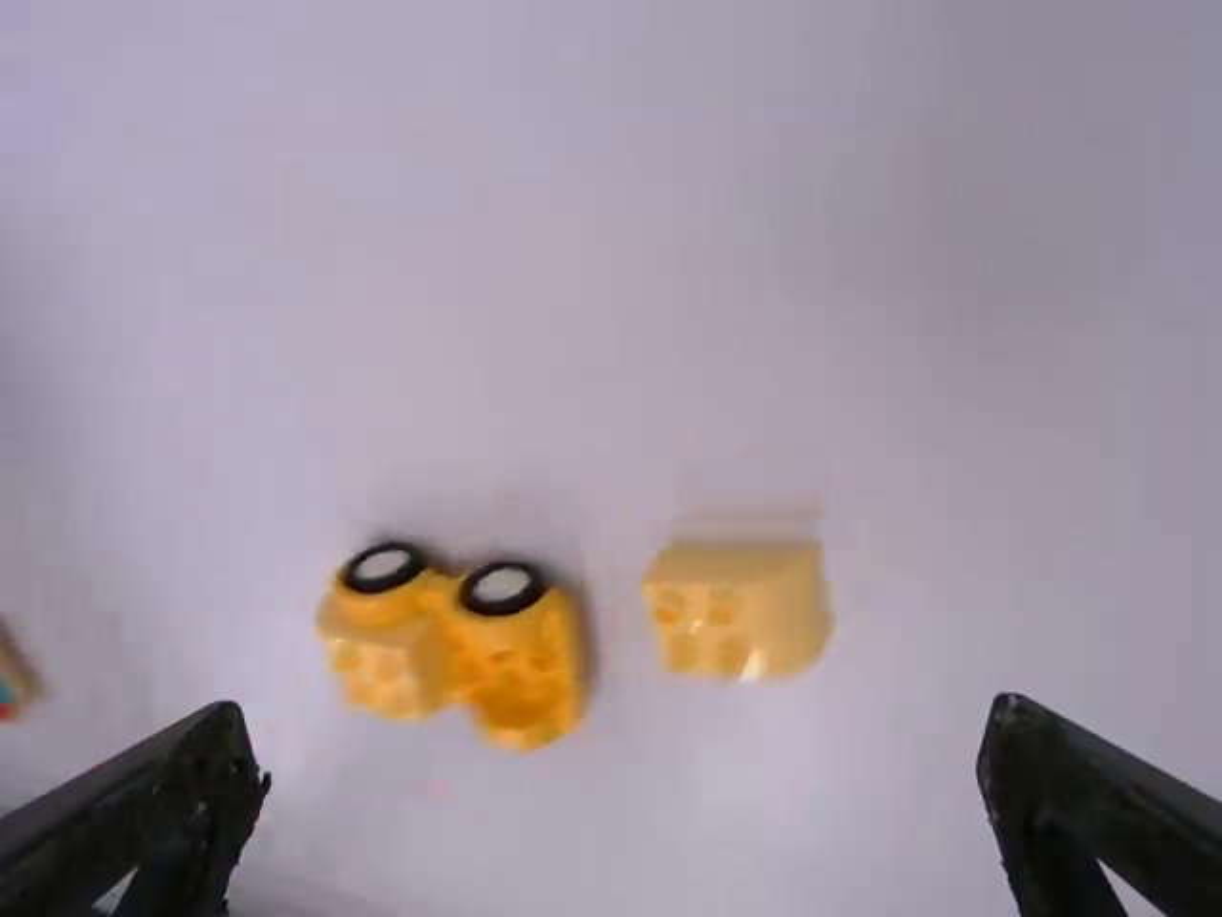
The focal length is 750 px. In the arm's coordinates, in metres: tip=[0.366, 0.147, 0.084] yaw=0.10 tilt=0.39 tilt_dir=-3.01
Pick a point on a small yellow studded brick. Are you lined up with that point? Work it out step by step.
Small yellow studded brick: pixel (739, 610)
Going straight down, the gripper lands at: (795, 409)
Gap right in the picture ≈ -0.006 m
Gap up in the picture ≈ -0.053 m
Picture right, in the arm's axes = (cos(yaw), sin(yaw)) = (cos(0.10), sin(0.10)) = (0.995, 0.100)
Picture up, in the arm's axes = (-sin(yaw), cos(yaw)) = (-0.100, 0.995)
Move = gap right * picture right + gap up * picture up = -0.006 * (0.995, 0.100) + (-0.053) * (-0.100, 0.995) = (-0.001, -0.053) m
New position = tip + move = (0.366, 0.147) + (-0.001, -0.053) = (0.365, 0.094) m
Length of the move = sqrt((-0.001)^2 + (-0.053)^2) = 0.053 m
Lined up (within 0.02 m)? 0.053 >= 0.02, so no
